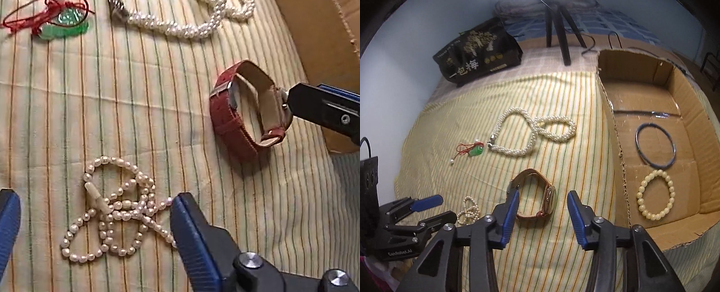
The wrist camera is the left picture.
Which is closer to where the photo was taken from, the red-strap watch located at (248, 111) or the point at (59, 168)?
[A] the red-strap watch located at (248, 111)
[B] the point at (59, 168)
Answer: B
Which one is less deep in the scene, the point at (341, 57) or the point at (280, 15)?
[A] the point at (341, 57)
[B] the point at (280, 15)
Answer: A
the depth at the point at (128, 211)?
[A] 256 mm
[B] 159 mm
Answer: B
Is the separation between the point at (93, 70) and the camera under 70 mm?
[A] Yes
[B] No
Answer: B
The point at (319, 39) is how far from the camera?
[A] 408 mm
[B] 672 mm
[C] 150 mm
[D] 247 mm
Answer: D
